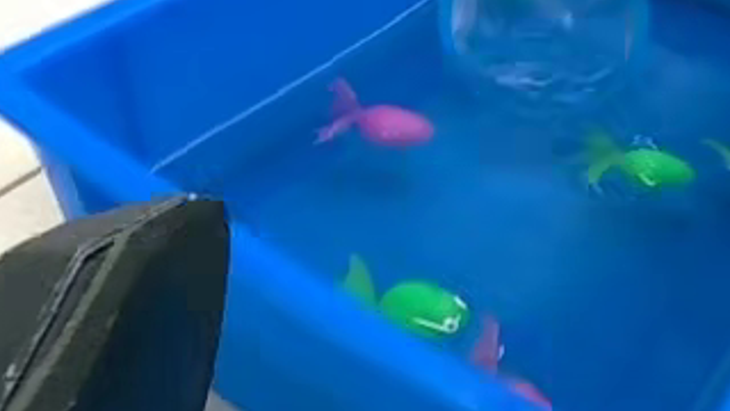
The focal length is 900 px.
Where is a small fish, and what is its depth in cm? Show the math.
Location: (395, 126)
Endpoints: (333, 110), (424, 116)
Span in pixels = √((424 - 333)² + (116 - 110)²) = 91 px
Actual span ≈ 3.0 cm
Depth = focal length × actual span / span in pixels = 900 × 3.0 / 91 = 29.7 cm
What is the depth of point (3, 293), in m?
0.068
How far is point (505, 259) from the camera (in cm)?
26.3
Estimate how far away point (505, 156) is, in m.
0.293
